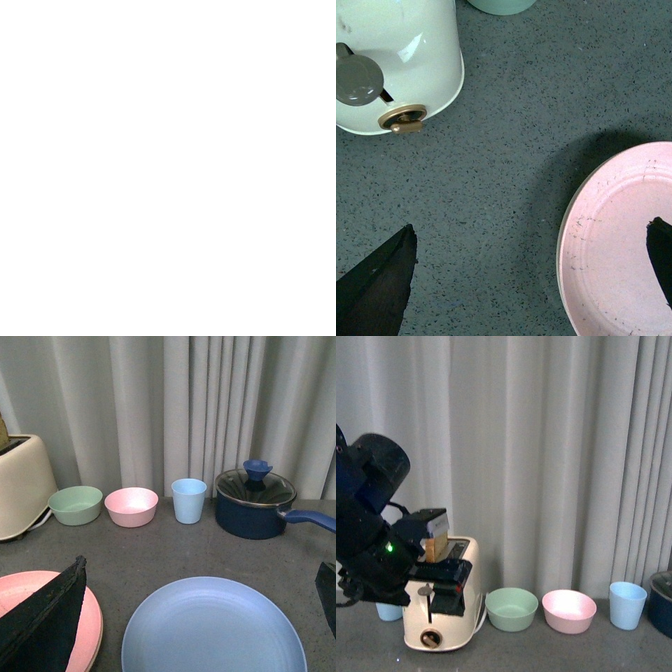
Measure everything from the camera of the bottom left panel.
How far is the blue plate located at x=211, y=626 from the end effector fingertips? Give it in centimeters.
32.6 cm
